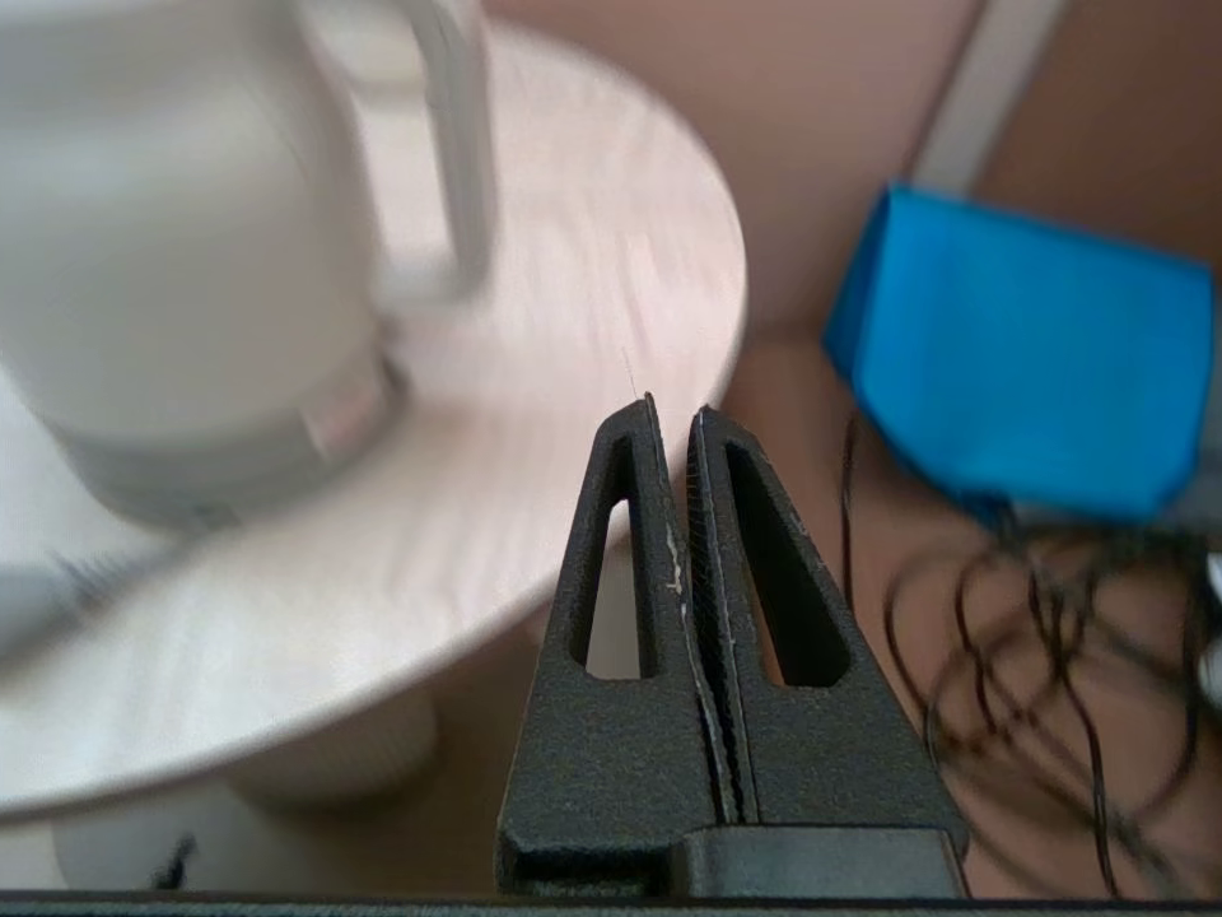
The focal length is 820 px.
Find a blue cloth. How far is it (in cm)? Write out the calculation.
Location: (1018, 335)
Edge pixels: (984, 500), (1053, 225)
Size in pixels = √((1053 - 984)² + (500 - 225)²) = 284 px
True size ≈ 24.3 cm
Depth = focal length · true size / size in pixels = 820 · 24.3 / 284 = 70.2 cm
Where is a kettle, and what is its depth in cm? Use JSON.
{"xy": [125, 163], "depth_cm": 20.5}
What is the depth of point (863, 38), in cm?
67.6
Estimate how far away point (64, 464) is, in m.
0.333
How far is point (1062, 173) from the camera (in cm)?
69.1
